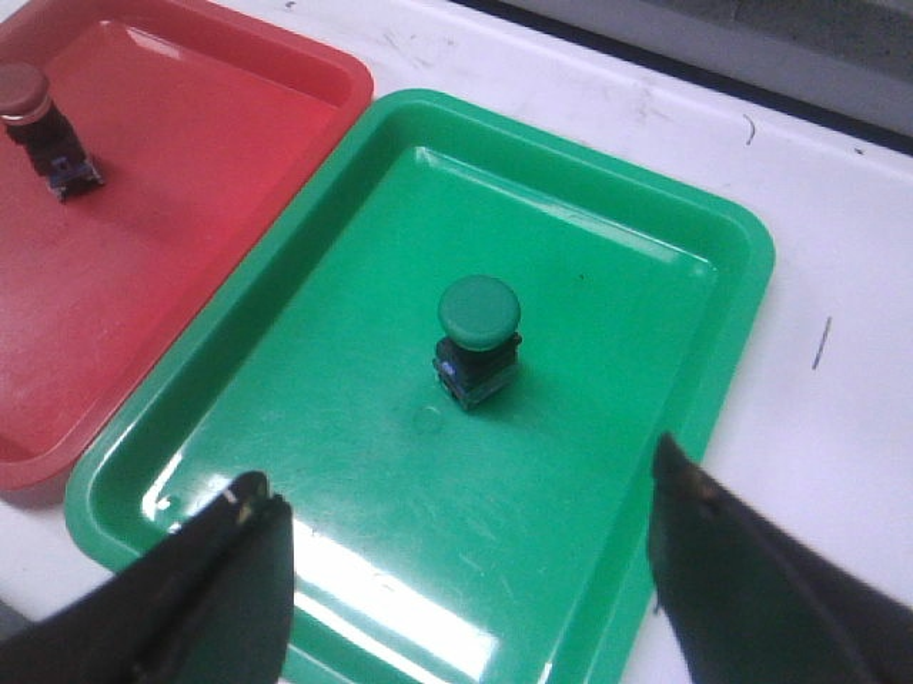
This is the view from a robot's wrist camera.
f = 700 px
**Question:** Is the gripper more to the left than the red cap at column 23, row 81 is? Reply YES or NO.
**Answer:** NO

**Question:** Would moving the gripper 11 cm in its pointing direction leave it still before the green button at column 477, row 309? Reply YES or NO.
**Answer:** YES

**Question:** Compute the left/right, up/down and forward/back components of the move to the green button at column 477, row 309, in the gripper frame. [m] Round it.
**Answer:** 0.01 m right, then 0.03 m down, then 0.20 m forward.

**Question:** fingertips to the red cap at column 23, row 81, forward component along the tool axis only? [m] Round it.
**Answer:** 0.30 m forward.

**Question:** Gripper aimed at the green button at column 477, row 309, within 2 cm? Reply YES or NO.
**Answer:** NO

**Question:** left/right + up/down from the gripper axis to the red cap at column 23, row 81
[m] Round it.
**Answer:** 0.24 m left, then 0.06 m up.

